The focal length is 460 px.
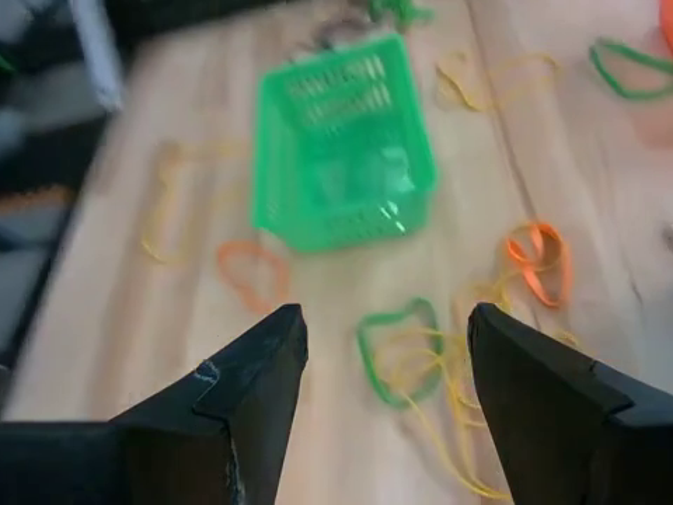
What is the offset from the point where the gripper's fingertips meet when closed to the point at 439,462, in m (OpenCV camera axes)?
(0.038, 0.089, 0.121)

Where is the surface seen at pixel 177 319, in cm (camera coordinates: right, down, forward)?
(-11.2, 4.7, 32.6)

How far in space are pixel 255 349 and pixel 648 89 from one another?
0.352 meters

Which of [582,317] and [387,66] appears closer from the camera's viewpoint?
[582,317]

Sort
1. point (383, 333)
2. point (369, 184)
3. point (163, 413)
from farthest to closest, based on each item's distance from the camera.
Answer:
point (369, 184), point (383, 333), point (163, 413)

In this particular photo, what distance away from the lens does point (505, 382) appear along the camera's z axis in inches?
3.39

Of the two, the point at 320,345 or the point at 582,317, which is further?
the point at 320,345

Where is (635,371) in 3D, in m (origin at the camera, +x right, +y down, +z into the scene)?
(0.151, 0.060, 0.224)

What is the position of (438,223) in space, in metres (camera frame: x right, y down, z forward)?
(0.068, -0.019, 0.304)

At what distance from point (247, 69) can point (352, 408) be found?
1.173ft

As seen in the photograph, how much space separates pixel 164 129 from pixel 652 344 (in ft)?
1.419

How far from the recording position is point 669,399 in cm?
6.3

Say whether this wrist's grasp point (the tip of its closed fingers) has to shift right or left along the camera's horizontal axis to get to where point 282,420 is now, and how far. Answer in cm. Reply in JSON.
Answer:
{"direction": "left", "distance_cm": 2.4}

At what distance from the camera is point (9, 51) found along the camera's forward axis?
23.58 inches

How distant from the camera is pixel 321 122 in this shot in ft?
1.253

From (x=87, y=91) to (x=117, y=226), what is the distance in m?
0.242

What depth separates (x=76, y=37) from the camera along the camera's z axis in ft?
1.899

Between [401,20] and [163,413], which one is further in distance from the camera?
[401,20]

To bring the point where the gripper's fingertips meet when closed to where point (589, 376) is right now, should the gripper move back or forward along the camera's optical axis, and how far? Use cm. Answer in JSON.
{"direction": "back", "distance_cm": 4.0}

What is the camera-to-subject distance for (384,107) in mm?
371

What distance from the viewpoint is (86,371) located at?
32.6cm

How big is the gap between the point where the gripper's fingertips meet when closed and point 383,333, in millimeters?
170

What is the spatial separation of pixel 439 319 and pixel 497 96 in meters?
0.189

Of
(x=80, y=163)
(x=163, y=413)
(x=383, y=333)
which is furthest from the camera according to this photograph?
(x=80, y=163)

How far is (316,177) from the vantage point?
356 millimetres

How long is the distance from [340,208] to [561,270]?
0.440ft

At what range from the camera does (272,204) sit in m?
0.296
